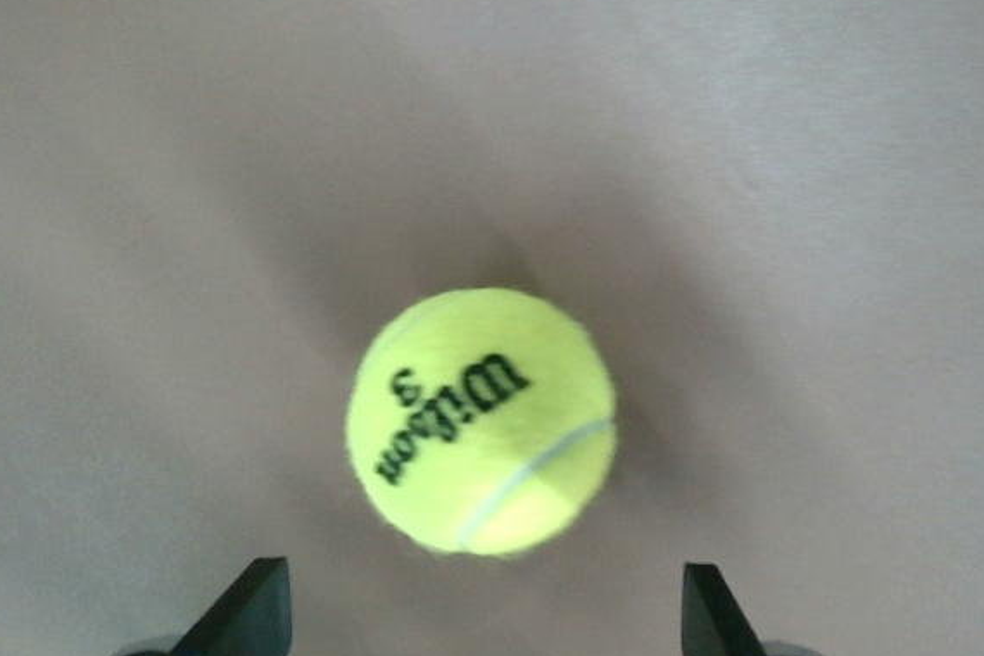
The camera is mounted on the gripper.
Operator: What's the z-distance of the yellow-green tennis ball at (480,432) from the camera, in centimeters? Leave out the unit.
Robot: 14.2
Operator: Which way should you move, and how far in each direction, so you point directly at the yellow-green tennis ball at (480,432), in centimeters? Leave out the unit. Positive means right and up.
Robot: (-0.1, 4.1)
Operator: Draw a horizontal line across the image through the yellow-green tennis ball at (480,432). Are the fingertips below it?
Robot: yes
